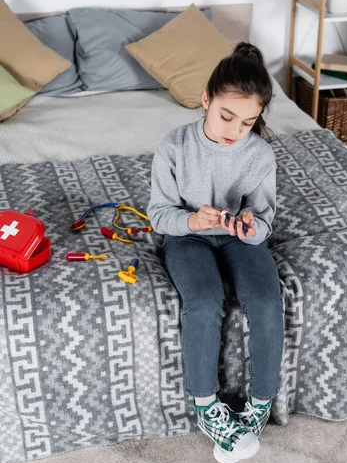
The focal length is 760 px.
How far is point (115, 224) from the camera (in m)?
2.14
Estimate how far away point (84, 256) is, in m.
1.92
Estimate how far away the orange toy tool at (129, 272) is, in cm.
184.7
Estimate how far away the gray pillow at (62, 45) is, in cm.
318.8
